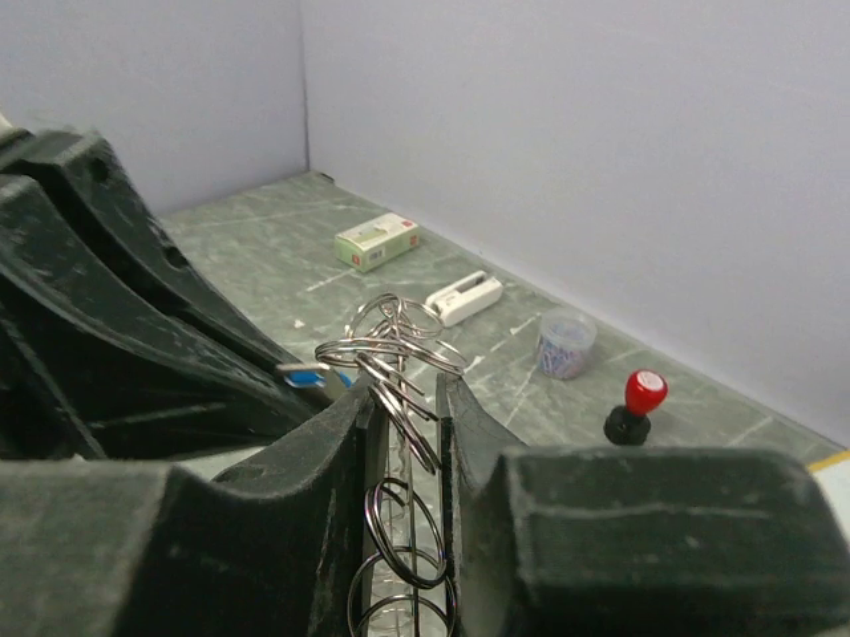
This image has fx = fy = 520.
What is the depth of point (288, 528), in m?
0.047
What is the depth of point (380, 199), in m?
0.866
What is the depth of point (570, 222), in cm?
65.7
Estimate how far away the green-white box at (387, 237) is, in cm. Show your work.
Actual size ≈ 11.9 cm
Edges: (338, 258), (417, 226)
Apparent size = √((417 - 338)² + (258 - 226)²) = 85 px
Depth = focal length × actual size / apparent size = 520 × 11.9 / 85 = 72.8 cm
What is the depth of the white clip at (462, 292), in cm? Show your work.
Actual size ≈ 4.3 cm
Edges: (457, 282), (473, 312)
Apparent size = √((473 - 457)² + (312 - 282)²) = 34 px
Depth = focal length × actual size / apparent size = 520 × 4.3 / 34 = 65.8 cm
